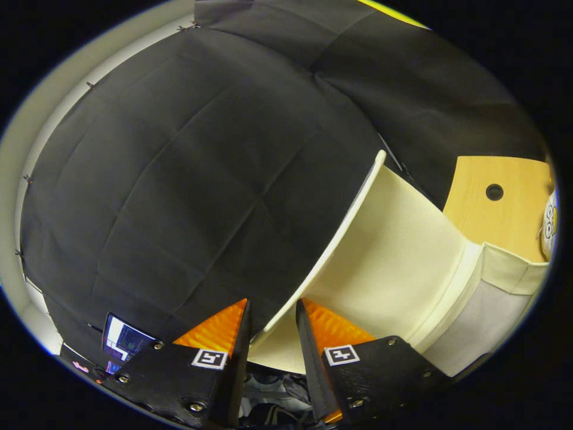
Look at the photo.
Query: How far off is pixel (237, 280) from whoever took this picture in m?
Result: 0.67 m
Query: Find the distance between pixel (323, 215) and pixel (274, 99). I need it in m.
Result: 0.53 m
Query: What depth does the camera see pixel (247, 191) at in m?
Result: 0.65 m
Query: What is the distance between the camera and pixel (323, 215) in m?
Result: 0.73 m
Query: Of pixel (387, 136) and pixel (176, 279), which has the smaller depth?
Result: pixel (176, 279)
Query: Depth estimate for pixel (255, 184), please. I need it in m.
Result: 0.65 m
